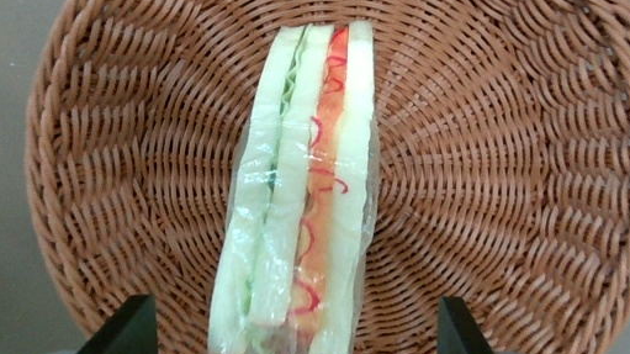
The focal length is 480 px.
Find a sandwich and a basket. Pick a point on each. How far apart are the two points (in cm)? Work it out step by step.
Sandwich: at (301, 207), depth: about 16.7 cm
Basket: at (530, 96), depth: about 24.8 cm
Gap in the image plane: about 12.3 cm
Depth gap = 24.8 - 16.7 = 8.1 cm
Distance = sqrt(gap in the image plane^2 + depth gap^2) = sqrt(12.3^2 + 8.1^2) = 14.7 cm
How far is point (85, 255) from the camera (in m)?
0.236
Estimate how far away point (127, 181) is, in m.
0.256
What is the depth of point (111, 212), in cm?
24.7
